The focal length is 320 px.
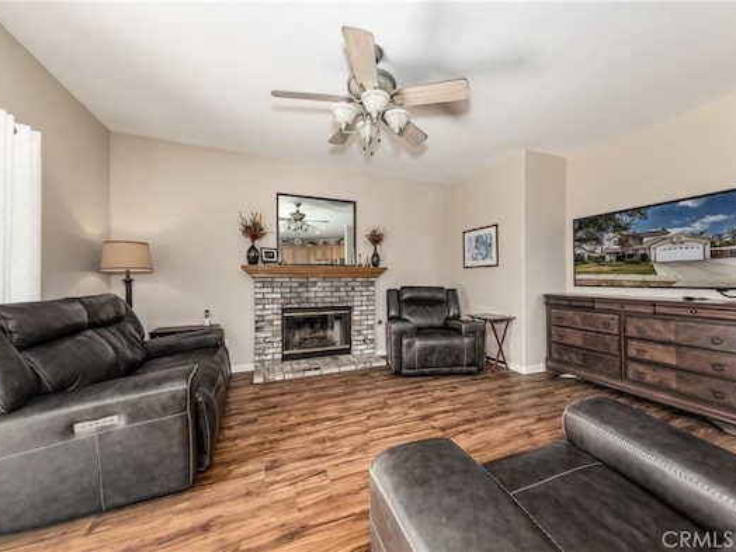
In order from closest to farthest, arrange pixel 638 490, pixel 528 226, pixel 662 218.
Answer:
1. pixel 638 490
2. pixel 662 218
3. pixel 528 226

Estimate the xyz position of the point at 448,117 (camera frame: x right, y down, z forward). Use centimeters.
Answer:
(75, -146, 289)

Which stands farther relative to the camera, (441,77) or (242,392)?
(242,392)

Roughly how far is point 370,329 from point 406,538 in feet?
12.5

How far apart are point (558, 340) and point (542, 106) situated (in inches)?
95.3

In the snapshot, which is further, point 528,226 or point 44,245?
point 528,226

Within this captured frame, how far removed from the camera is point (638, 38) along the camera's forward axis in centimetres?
188

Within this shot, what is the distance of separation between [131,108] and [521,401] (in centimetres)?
436

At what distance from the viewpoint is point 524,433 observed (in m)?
2.20

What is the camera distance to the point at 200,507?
62.9 inches

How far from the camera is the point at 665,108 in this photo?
2.64m

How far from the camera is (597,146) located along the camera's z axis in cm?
347

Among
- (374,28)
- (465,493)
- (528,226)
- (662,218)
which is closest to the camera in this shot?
(465,493)

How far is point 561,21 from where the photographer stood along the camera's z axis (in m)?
1.77

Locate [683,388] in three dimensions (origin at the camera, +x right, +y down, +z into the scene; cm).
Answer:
(248, 88, 237)

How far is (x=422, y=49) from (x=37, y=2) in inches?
85.4

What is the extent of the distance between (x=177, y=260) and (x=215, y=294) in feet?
1.77

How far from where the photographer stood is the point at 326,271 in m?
4.17

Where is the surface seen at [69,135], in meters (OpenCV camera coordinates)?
(-2.40, -1.13, 2.70)

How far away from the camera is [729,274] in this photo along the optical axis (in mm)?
2412

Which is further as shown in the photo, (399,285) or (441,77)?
(399,285)

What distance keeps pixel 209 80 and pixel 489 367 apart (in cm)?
402

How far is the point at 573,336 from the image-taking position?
329 centimetres
